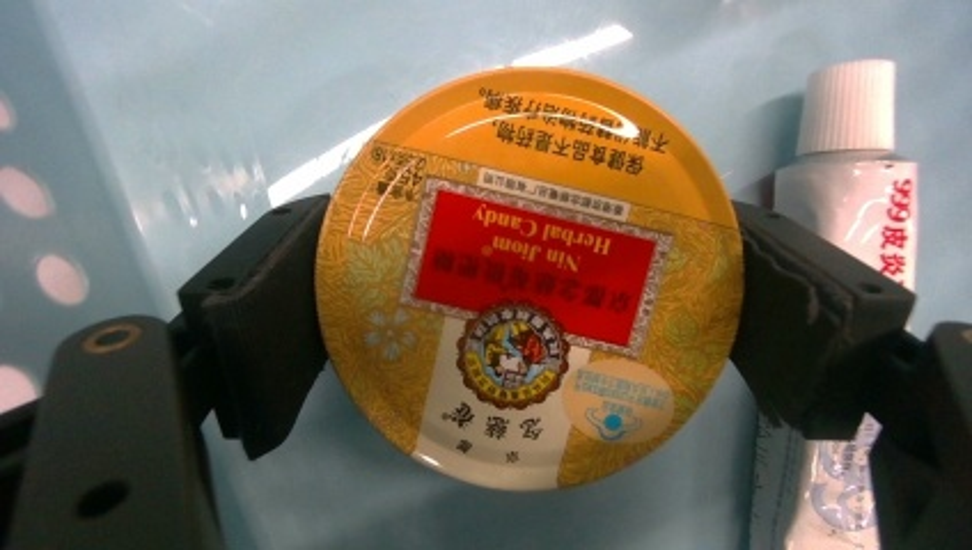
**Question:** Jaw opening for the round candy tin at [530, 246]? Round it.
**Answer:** 7 cm.

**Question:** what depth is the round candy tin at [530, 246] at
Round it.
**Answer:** 7 cm.

